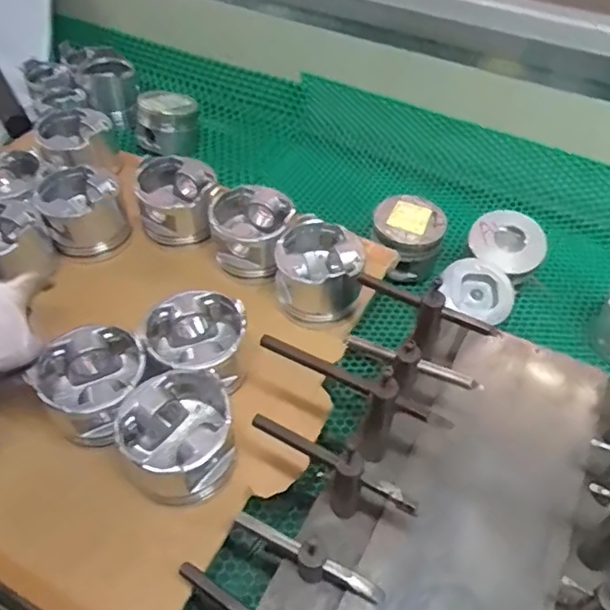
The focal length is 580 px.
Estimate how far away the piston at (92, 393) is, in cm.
54.4
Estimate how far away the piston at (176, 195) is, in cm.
73.1
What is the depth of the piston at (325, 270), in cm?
65.7
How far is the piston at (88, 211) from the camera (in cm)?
70.1
